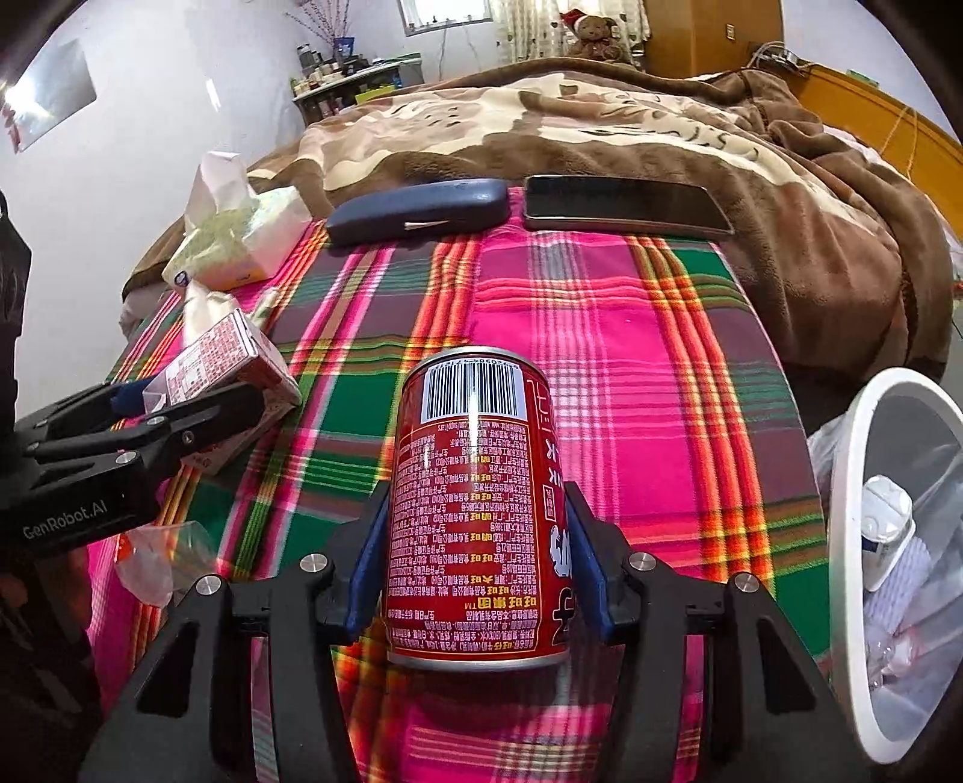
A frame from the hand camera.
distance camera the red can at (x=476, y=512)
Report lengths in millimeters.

81 millimeters, roughly.

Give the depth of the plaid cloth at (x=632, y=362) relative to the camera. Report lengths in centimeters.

It's about 15.6 centimeters away.

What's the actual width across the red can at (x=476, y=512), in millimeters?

I'd estimate 45 millimeters.

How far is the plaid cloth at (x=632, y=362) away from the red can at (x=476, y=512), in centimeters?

approx 11.2 centimeters

